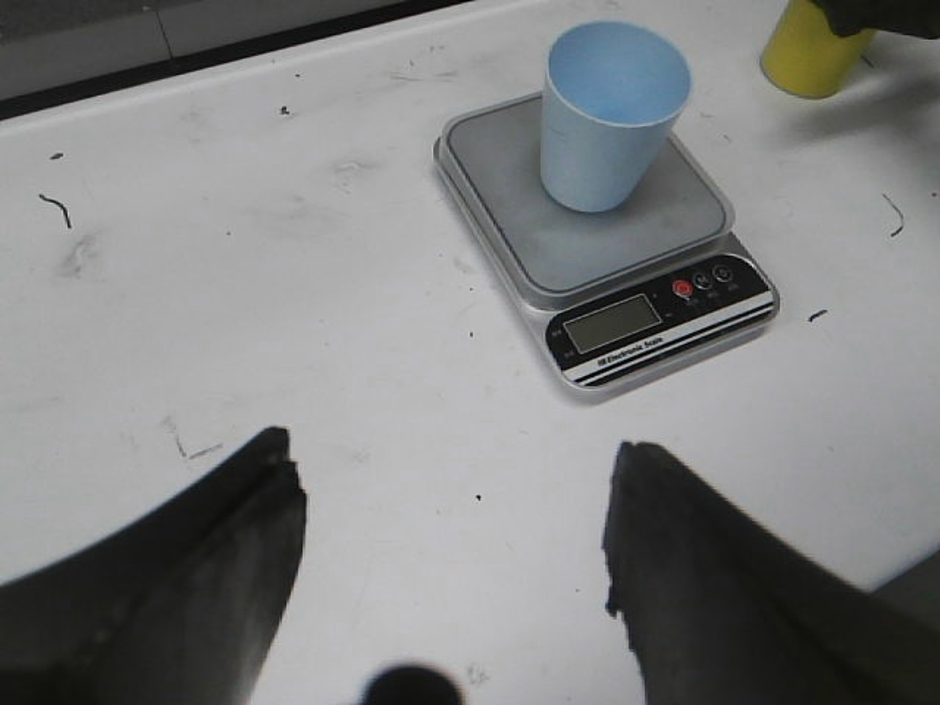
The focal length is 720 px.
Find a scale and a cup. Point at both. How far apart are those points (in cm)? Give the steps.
Scale: pixel (632, 293), depth ≈ 41.6 cm
Cup: pixel (619, 84), depth ≈ 40.0 cm
Gap in the image plane ≈ 11.5 cm
Depth gap = 41.6 − 40.0 = 1.6 cm
Straight-line distance = √(gap in the image plane² + depth gap²) = √(11.5² + 1.6²) = 11.6 cm
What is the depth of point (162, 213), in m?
0.449
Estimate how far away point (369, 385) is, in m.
0.399
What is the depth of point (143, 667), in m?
0.070
